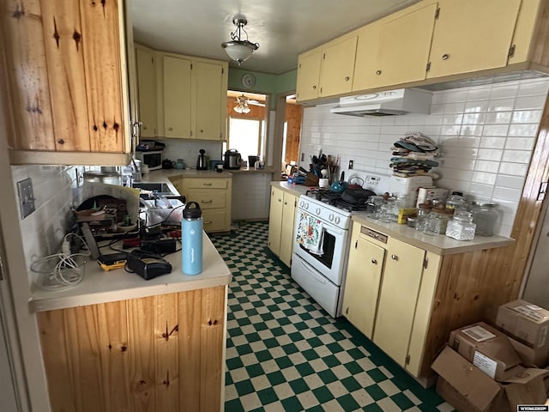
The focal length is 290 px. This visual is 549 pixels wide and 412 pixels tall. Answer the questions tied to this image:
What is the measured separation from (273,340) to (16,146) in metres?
1.89

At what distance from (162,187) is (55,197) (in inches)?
70.3

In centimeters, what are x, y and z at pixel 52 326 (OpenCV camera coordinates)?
(-72, 39, 94)

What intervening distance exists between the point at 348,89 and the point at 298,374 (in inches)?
88.6

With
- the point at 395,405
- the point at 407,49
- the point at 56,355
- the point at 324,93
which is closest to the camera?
the point at 56,355

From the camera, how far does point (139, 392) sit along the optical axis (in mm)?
1113

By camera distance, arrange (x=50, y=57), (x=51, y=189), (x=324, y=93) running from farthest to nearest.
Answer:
1. (x=324, y=93)
2. (x=51, y=189)
3. (x=50, y=57)

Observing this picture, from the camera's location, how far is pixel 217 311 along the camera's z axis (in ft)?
3.76

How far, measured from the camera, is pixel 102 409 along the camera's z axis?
1.08m

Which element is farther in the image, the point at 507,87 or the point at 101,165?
the point at 507,87

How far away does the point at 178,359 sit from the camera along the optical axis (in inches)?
45.1

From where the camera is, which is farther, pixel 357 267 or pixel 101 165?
pixel 357 267

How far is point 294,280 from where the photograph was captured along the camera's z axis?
117 inches

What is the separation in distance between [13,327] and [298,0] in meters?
2.40

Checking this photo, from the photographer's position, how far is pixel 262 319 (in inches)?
92.7

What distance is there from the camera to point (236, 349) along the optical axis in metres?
2.01

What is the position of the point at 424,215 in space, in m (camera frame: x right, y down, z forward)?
(0.99, 0.06, 1.93)

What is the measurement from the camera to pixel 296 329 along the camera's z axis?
2.28m

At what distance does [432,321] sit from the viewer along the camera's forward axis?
1689 millimetres

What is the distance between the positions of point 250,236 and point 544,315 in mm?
3192

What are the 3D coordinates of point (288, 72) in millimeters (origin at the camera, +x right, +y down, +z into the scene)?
(206, -1942, 4230)

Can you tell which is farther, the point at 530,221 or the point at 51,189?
the point at 530,221

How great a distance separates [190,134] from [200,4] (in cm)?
192
